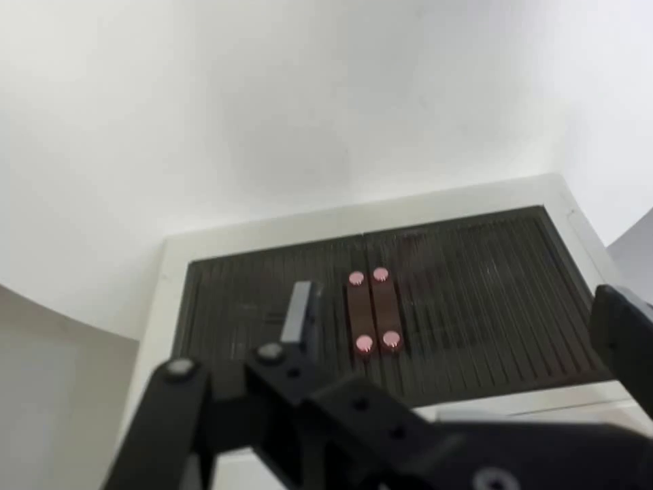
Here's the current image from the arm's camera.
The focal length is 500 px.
What's the camera's distance to the point seen at <467, 292>? Tell me briefly.
Answer:
Roughly 46.3 centimeters from the viewpoint.
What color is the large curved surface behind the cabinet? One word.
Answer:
White
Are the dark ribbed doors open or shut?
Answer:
They are shut
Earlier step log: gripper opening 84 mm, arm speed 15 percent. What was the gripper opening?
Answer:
84 mm
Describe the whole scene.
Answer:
A white-framed cabinet with two dark ribbed doors stands against a plain white background. Two brown straps with pinkish round fasteners sit side by side in the middle. Black gripper parts fill the bottom of the view.
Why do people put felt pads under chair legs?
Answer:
Felt pads keep chair legs from scratching the floor and make them quieter to move.
